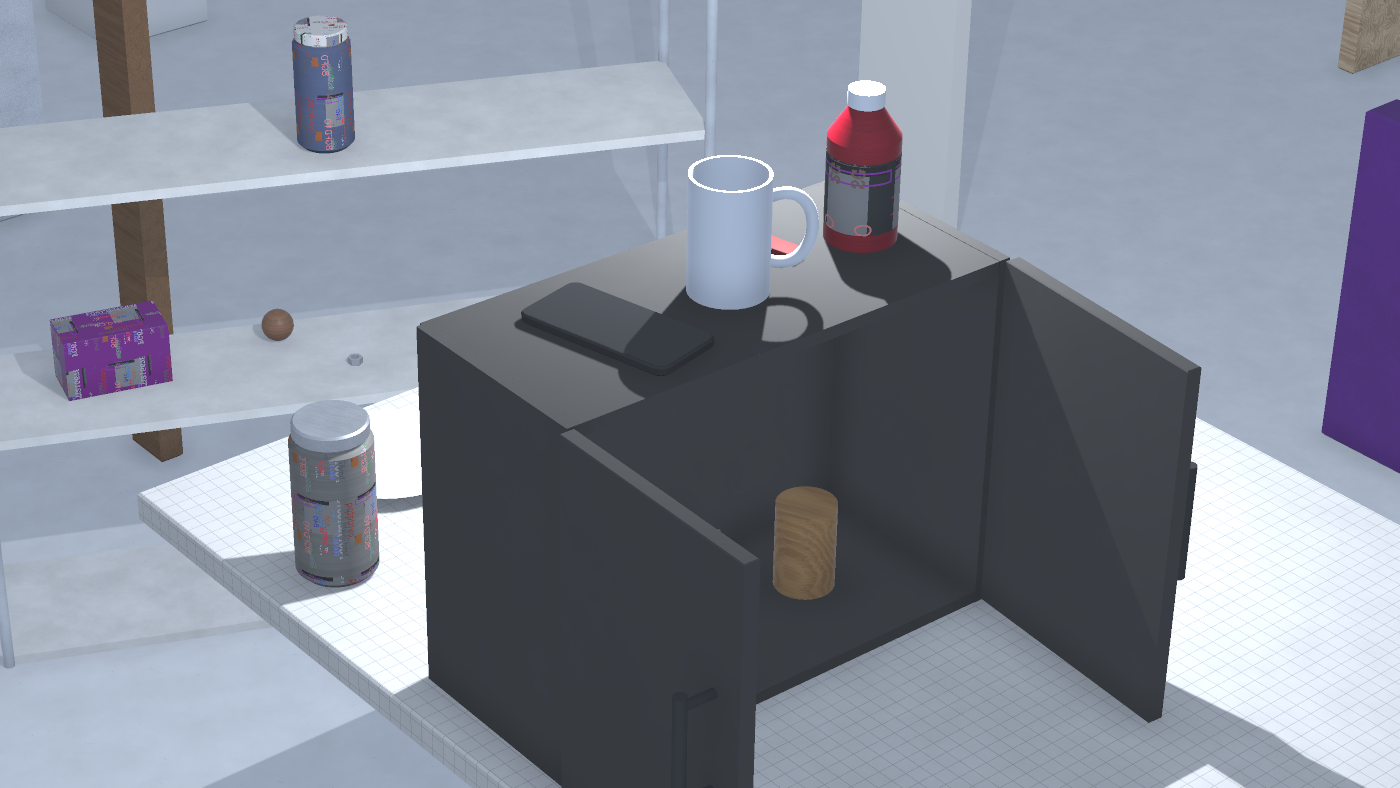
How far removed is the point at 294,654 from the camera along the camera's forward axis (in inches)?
146.44

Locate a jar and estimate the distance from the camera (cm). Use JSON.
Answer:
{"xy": [333, 493], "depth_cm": 252.2}

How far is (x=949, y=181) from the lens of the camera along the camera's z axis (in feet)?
15.10

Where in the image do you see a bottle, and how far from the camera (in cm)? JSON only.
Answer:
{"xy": [862, 173], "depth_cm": 238.2}

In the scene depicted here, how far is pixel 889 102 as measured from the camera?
4639 millimetres

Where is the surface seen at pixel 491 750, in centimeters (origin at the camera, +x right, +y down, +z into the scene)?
(-16.4, 28.1, 238.1)

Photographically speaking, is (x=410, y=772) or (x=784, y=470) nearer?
(x=784, y=470)

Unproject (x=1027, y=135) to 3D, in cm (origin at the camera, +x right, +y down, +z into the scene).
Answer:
(54.6, -43.1, 504.6)

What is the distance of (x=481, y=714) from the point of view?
241.1 cm

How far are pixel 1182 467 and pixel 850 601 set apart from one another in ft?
1.19

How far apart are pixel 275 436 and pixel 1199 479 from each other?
1757 millimetres

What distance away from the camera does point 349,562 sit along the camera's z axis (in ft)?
8.40

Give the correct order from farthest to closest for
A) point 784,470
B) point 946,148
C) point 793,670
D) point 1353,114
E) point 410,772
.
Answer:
point 1353,114, point 946,148, point 410,772, point 784,470, point 793,670

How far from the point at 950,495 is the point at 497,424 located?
18.77 inches

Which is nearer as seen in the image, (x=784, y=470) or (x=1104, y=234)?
(x=784, y=470)

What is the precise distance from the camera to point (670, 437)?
2530 mm

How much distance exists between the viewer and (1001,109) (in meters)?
5.13

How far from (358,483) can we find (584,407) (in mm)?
391

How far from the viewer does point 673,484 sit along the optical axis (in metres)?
2.56
